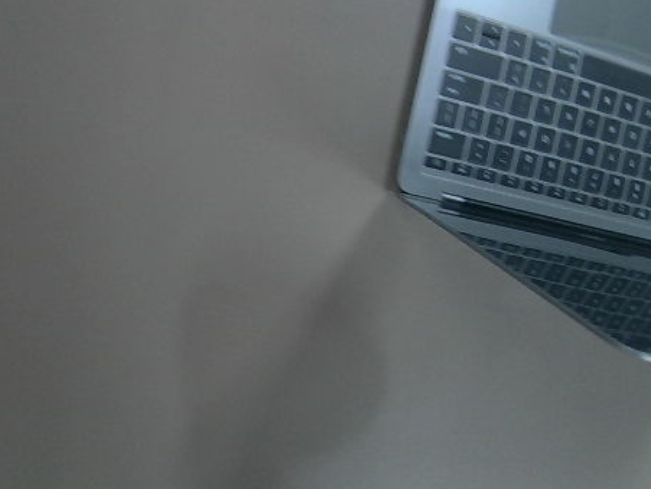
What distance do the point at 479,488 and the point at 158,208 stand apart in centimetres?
29.8

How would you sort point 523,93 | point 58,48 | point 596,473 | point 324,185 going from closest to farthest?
point 58,48 → point 324,185 → point 523,93 → point 596,473

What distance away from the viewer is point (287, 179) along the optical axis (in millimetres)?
409

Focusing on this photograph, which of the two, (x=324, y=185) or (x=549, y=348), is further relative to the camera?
(x=549, y=348)

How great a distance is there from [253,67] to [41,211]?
0.147 meters

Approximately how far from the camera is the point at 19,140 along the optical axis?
0.350 metres

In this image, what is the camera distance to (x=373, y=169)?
43.0cm

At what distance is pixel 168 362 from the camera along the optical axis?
1.289 ft

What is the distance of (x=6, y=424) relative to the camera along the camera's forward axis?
1.188ft

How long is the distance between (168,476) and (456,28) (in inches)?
13.02

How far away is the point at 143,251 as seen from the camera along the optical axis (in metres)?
0.381

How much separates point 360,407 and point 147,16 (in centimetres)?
27.5

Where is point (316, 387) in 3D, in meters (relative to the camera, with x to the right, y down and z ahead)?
(-0.006, 0.091, 0.430)

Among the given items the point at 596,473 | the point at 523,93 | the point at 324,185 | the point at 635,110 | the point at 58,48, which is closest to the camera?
the point at 58,48

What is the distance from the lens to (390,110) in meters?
0.430

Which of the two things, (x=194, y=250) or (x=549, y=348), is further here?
(x=549, y=348)

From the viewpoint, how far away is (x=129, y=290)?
0.380 metres

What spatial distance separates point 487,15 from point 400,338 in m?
0.217

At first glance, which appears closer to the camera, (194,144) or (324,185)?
(194,144)

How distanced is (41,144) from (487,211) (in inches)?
11.09

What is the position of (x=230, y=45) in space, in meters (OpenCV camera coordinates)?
(-0.056, -0.117, 0.388)

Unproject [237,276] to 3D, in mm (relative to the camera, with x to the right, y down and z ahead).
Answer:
(-53, 19, 404)

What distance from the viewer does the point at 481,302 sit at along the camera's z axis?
47.0cm
